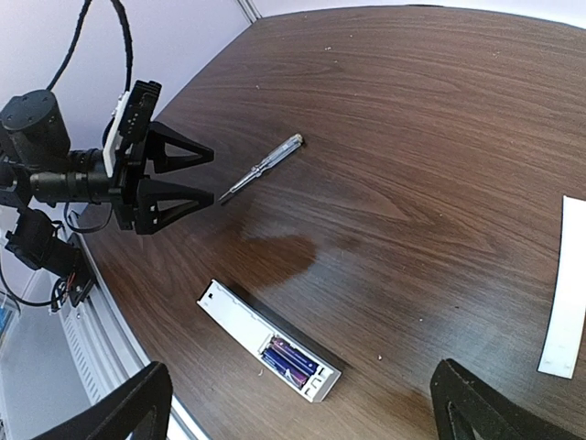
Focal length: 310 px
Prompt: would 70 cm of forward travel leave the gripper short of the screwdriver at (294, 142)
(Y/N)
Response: N.

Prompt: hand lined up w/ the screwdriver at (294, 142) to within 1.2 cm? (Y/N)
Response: N.

